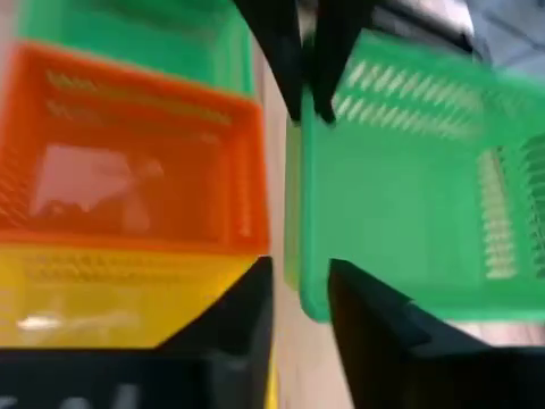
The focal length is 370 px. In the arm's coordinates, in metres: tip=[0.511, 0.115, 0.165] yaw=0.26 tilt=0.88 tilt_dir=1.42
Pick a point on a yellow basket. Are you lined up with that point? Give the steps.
Yellow basket: pixel (53, 297)
Going straight down, the gripper lands at: (177, 326)
Error right in the picture ≈ -0.076 m
Error up in the picture ≈ 0.013 m
Picture right, in the arm's axes = (cos(yaw), sin(yaw)) = (cos(0.26), sin(0.26)) = (0.966, 0.257)
Picture up, in the arm's axes = (-sin(yaw), cos(yaw)) = (-0.257, 0.966)
Move = error right · picture right + error up · picture up = -0.076 · (0.966, 0.257) + 0.013 · (-0.257, 0.966) = (-0.077, -0.007) m
Target = tip + move = (0.511, 0.115) + (-0.077, -0.007) = (0.434, 0.108) m
Length of the move = √((-0.077)² + (-0.007)²) = 0.077 m
Lined up (within 0.02 m)? 0.077 ≥ 0.02, so no
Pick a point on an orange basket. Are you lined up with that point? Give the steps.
Orange basket: pixel (125, 166)
Going straight down, the gripper lands at: (177, 326)
Error right in the picture ≈ -0.051 m
Error up in the picture ≈ 0.109 m
Picture right, in the arm's axes = (cos(yaw), sin(yaw)) = (cos(0.26), sin(0.26)) = (0.966, 0.257)
Picture up, in the arm's axes = (-sin(yaw), cos(yaw)) = (-0.257, 0.966)
Move = error right · picture right + error up · picture up = -0.051 · (0.966, 0.257) + 0.109 · (-0.257, 0.966) = (-0.077, 0.092) m
Target = tip + move = (0.511, 0.115) + (-0.077, 0.092) = (0.434, 0.207) m
Length of the move = √((-0.077)² + 0.092²) = 0.120 m
Lined up (within 0.02 m)? 0.120 ≥ 0.02, so no
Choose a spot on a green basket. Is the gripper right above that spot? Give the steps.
Green basket: pixel (439, 188)
Going straight down, the gripper lands at: (177, 326)
Error right in the picture ≈ 0.136 m
Error up in the picture ≈ 0.082 m
Picture right, in the arm's axes = (cos(yaw), sin(yaw)) = (cos(0.26), sin(0.26)) = (0.966, 0.257)
Picture up, in the arm's axes = (-sin(yaw), cos(yaw)) = (-0.257, 0.966)
Move = error right · picture right + error up · picture up = 0.136 · (0.966, 0.257) + 0.082 · (-0.257, 0.966) = (0.110, 0.114) m
Target = tip + move = (0.511, 0.115) + (0.110, 0.114) = (0.621, 0.229) m
Length of the move = √(0.110² + 0.114²) = 0.158 m
Lined up (within 0.02 m)? 0.158 ≥ 0.02, so no
